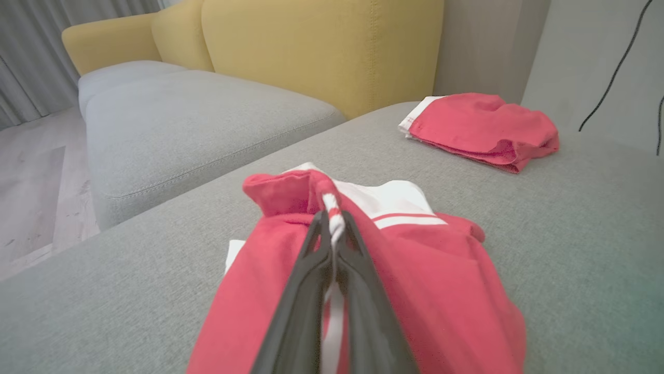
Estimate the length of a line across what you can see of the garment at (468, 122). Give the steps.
Real size ≈ 18.1 cm
Edges: (417, 105), (556, 151)
Size in pixels = √((556 - 417)² + (151 - 105)²) = 146 px
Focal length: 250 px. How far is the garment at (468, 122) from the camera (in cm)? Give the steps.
Distance from the camera = focal length × real size / size in pixels = 250 × 18.1 / 146 = 31.0 cm
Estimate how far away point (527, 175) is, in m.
0.275
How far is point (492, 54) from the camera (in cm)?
65.3
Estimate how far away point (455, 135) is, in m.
0.315
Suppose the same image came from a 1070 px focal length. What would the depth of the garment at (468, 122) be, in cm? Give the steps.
Distance from the camera = focal length × real size / size in pixels = 1070 × 18.1 / 146 = 132.7 cm
